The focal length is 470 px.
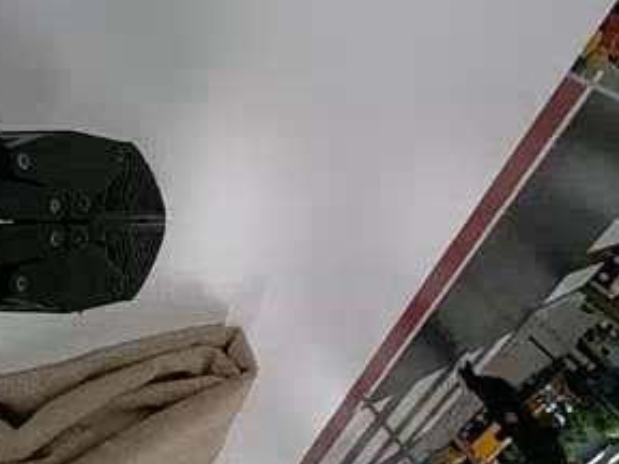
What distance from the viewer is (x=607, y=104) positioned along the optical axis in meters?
3.00

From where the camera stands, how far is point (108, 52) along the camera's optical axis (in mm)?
186

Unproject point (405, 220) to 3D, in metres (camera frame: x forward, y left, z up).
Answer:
(0.429, -0.089, 0.011)

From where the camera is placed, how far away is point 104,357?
297 millimetres

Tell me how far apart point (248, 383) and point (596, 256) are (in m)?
7.21

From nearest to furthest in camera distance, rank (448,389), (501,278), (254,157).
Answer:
(254,157), (501,278), (448,389)

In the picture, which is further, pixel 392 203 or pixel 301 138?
pixel 392 203

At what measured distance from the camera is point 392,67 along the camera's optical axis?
0.29 metres

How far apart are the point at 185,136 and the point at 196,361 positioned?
18.2 centimetres

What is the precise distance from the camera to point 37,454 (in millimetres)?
293

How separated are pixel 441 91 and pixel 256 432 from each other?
42.8cm

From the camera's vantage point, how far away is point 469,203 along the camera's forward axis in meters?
0.49

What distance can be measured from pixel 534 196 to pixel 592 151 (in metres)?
0.64

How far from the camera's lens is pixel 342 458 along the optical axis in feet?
15.29

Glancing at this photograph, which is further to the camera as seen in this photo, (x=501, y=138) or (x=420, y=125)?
(x=501, y=138)

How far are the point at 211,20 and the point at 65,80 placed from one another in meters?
0.07

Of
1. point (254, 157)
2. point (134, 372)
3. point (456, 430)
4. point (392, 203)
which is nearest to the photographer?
point (254, 157)

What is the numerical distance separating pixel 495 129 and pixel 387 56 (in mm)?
189

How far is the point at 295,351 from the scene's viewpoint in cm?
46.9

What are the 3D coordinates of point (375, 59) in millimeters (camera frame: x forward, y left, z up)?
(275, -39, 104)

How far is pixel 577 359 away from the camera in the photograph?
8.33 m

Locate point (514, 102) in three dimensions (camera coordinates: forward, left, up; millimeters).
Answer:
(409, -184, 117)

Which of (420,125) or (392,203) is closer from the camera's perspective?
(420,125)
